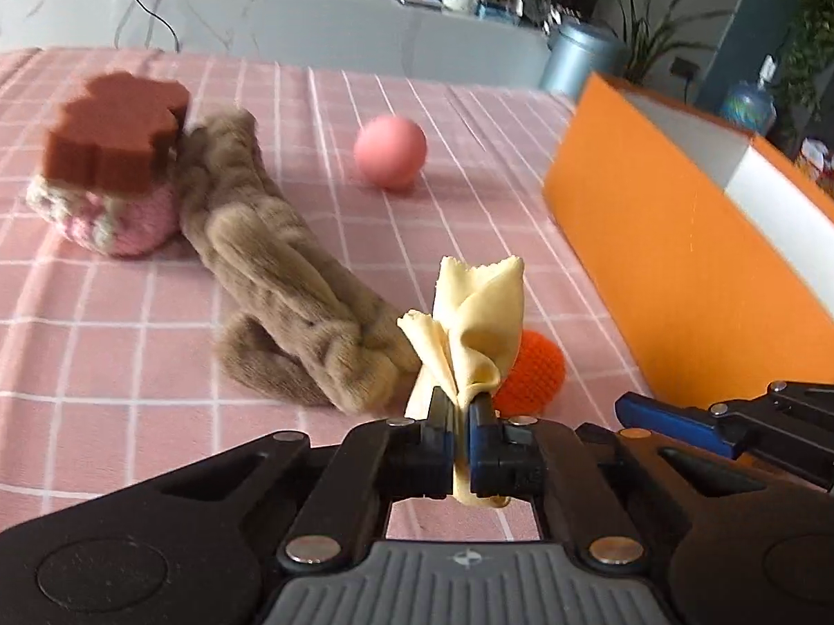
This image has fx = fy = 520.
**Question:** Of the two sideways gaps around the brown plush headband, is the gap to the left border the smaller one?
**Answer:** yes

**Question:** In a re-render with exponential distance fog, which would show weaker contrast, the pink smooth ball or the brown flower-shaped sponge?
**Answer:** the pink smooth ball

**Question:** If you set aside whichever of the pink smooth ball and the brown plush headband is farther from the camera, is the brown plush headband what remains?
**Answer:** yes

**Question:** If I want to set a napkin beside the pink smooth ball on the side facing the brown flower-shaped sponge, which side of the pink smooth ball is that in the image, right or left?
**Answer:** left

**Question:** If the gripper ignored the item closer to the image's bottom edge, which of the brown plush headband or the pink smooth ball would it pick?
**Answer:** the pink smooth ball

